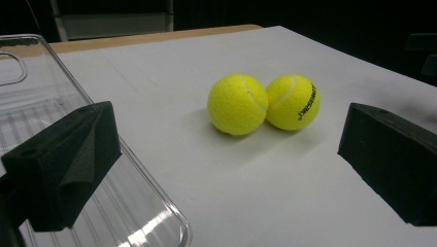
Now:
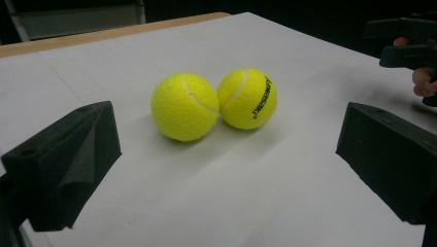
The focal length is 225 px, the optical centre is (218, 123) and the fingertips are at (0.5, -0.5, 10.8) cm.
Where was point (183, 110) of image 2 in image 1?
[240, 106]
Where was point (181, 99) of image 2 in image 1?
[240, 96]
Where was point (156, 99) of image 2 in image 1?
[215, 94]
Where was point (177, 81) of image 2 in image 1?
[236, 80]
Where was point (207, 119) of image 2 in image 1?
[259, 116]
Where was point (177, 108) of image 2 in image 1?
[236, 103]
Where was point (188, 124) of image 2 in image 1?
[243, 118]
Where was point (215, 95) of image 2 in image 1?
[266, 95]
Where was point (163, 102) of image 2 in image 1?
[223, 97]
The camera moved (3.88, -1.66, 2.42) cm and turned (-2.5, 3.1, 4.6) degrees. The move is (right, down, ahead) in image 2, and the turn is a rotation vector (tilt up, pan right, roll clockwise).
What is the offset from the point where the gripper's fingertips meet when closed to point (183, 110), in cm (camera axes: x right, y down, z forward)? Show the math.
In image 1: (240, 106)
Lens distortion: small
With the camera's turn undone = (240, 106) rotated by (2.5, -3.1, -4.6) degrees = (226, 95)
Disparity in x = 226 - 183 = 43 px
Pixels from centre = 226 - 218 = 8 px
Depth = (focal length × move right - pixels from centre × move ahead) / disparity = (225 × 3.88 - 8 × 2.42) / 43 = (873 - 19.36) / 43 = 853.64 / 43 = 19.9 cm
Right of the camera = (x - centre x) × depth / focal length = (183 - 218) × 19.9 / 225 = -3.1 cm
Down from the camera = (y - centre y) × depth / focal length = (110 - 123) × 19.9 / 225 = -1.1 cm
Offset = (right, down, depth) - fingertips = (-3.1, -1.1, 19.9) - (0.5, -0.5, 10.8) = (-3.6, -0.6, 9.1) cm
Would the fingertips close on that exact spot? no
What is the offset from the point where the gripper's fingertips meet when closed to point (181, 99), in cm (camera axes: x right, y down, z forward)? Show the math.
In image 1: (240, 96)
Lens distortion: small
With the camera's turn undone = (240, 96) rotated by (2.5, -3.1, -4.6) degrees = (225, 85)
Disparity in x = 225 - 181 = 44 px
Pixels from centre = 225 - 218 = 7 px
Depth = (focal length × move right - pixels from centre × move ahead) / disparity = (225 × 3.88 - 7 × 2.42) / 44 = (873 - 16.94) / 44 = 856.06 / 44 = 19.5 cm
Right of the camera = (x - centre x) × depth / focal length = (181 - 218) × 19.5 / 225 = -3.2 cm
Down from the camera = (y - centre y) × depth / focal length = (99 - 123) × 19.5 / 225 = -2.1 cm
Offset = (right, down, depth) - fingertips = (-3.2, -2.1, 19.5) - (0.5, -0.5, 10.8) = (-3.7, -1.6, 8.7) cm
Would the fingertips close on that exact spot? no
